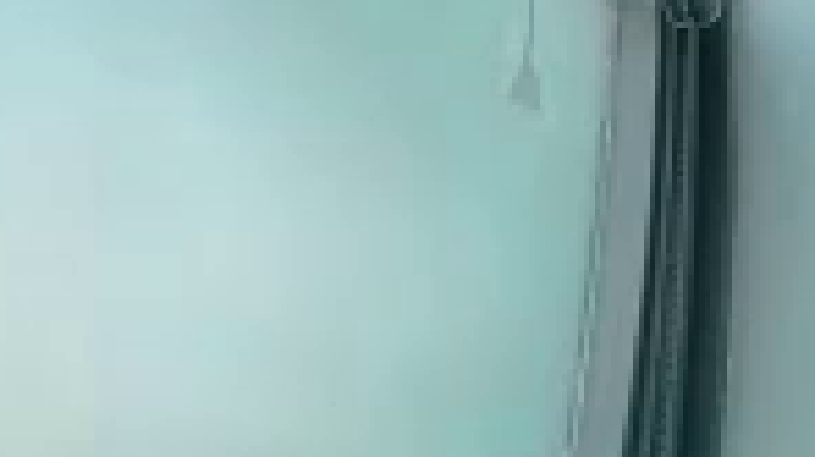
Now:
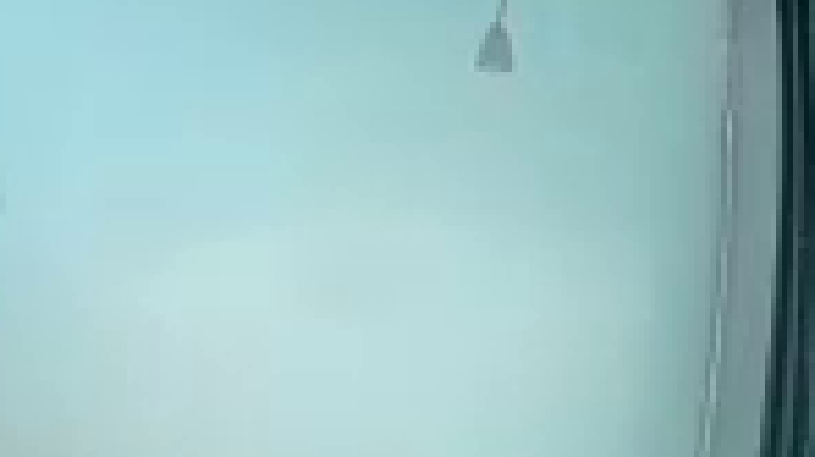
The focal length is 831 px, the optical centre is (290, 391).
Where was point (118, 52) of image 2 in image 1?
[193, 36]
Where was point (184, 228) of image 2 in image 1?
[244, 234]
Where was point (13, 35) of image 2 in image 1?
[101, 4]
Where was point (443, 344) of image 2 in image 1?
[419, 347]
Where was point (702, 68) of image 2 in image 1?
[590, 84]
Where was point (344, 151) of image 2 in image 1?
[360, 158]
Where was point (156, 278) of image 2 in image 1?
[223, 286]
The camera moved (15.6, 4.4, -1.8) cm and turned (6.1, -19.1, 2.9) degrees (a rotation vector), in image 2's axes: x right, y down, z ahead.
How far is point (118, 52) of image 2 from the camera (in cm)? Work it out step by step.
In image 1: (193, 36)
Lens distortion: too large to triangulate
Estimated depth ≈ 38.6 cm
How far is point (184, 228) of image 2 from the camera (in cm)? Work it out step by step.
In image 1: (244, 234)
Lens distortion: small
Corrected for the turn = (244, 234) rotated by (-6.1, 19.1, -2.9) degrees = (520, 316)
Disparity in x = 520 - 184 = 336 px
Pixels from centre = 520 - 290 = 230 px
Depth = (focal length · move right - pixels from centre · move ahead) / disparity = (831 · 15.6 - 230 · (-1.8)) / 336 = (12963.6 - (-414)) / 336 = 13377.6 / 336 = 39.8 cm
